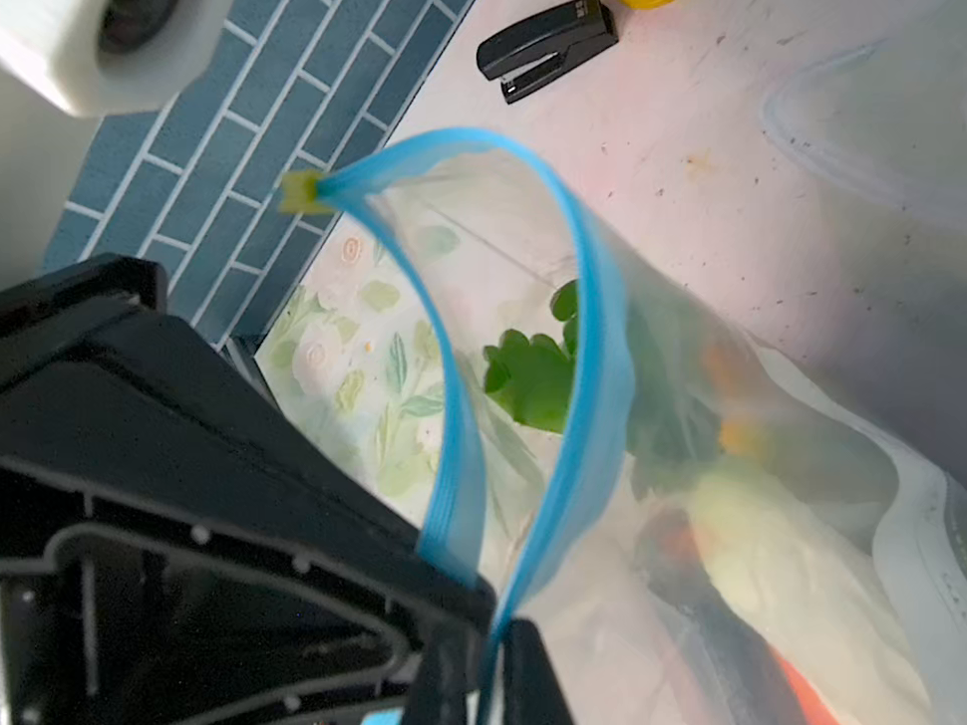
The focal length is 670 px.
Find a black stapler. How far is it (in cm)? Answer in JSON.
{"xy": [567, 33], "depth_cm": 49.8}
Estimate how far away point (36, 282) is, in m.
0.127
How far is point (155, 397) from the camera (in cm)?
10.7
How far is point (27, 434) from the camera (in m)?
0.092
